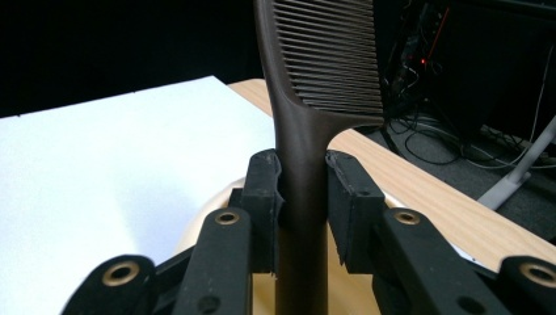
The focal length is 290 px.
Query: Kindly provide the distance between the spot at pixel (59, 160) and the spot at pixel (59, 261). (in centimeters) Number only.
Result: 11.9
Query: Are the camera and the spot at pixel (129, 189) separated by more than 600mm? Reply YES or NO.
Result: NO
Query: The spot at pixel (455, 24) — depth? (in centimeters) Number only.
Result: 141.0
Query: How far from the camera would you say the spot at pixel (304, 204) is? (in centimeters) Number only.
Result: 8.9
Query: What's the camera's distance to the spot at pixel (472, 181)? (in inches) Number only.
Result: 51.4
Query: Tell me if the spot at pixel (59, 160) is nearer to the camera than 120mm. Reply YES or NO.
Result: NO
